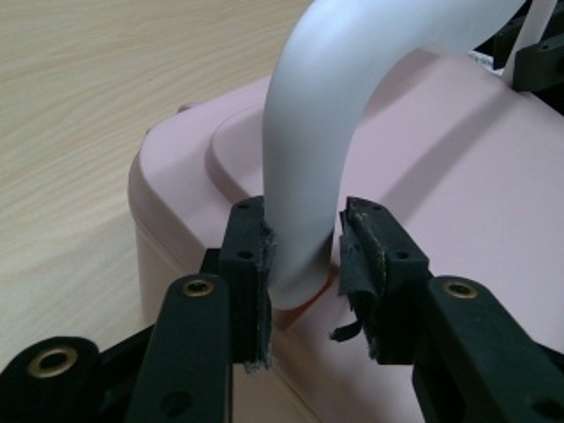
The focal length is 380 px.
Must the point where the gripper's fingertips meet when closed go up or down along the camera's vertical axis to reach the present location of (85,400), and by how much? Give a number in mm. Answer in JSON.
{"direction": "down", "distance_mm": 21}

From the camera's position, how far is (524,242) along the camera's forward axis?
153 millimetres

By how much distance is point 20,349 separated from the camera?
208 mm

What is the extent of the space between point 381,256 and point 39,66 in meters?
0.369

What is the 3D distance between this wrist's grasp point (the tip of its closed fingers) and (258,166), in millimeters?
36

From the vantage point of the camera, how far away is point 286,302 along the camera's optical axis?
0.320 feet

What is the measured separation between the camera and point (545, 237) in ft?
0.524

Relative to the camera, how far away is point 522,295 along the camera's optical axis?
0.421 feet

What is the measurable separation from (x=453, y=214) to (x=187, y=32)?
37.2cm

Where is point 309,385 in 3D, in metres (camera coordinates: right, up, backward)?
(0.007, -0.043, -0.094)

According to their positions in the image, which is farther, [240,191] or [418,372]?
[240,191]

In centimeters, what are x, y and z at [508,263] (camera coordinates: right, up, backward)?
(8.2, -1.9, -14.0)

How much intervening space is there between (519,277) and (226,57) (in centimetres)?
36.6

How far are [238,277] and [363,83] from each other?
1.83 inches

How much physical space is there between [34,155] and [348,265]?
0.281 meters

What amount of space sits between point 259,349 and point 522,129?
0.191 metres

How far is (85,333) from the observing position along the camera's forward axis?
0.222m

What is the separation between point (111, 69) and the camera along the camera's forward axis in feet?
1.153

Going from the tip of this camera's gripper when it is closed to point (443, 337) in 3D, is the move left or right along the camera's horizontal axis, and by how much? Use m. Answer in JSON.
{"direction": "right", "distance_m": 0.019}

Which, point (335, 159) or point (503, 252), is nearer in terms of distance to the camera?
point (335, 159)

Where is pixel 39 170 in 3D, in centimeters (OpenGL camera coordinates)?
(-17.7, 3.0, -27.3)

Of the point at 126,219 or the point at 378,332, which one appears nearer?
the point at 378,332

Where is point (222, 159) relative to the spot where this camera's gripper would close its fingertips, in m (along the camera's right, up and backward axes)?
(-0.029, 0.024, -0.020)

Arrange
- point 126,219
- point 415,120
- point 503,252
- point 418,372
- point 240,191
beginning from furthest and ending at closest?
1. point 126,219
2. point 415,120
3. point 503,252
4. point 240,191
5. point 418,372

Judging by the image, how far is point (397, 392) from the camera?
0.293 feet

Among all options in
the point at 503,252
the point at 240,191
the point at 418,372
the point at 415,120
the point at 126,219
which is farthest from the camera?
the point at 126,219

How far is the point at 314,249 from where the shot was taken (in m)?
0.093
